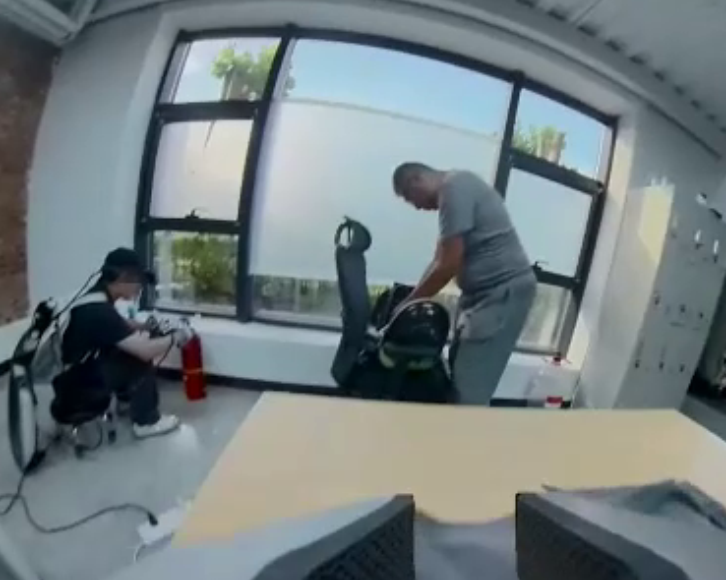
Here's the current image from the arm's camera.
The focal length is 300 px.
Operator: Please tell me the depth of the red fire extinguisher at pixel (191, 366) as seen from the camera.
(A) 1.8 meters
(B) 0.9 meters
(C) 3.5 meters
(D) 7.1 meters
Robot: (A)
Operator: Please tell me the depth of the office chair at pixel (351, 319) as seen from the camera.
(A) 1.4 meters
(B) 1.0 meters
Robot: (A)
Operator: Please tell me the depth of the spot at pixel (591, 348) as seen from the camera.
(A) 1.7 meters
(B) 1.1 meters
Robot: (A)
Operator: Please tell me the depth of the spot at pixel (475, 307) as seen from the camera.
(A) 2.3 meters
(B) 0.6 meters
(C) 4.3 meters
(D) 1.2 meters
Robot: (D)
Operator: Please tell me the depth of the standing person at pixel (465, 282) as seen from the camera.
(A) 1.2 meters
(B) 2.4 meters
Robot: (A)
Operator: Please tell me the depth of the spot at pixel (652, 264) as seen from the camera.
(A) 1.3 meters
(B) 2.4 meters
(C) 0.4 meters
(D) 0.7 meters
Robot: (A)
